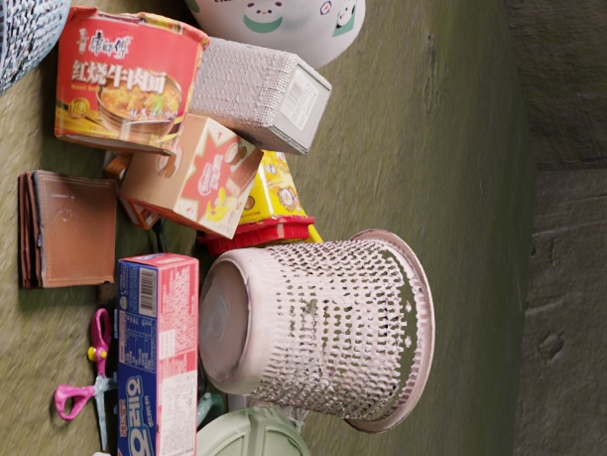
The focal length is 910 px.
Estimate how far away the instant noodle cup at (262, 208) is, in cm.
104.4
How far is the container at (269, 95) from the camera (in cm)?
88.6
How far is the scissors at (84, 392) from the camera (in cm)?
83.5
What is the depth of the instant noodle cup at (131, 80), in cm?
79.9
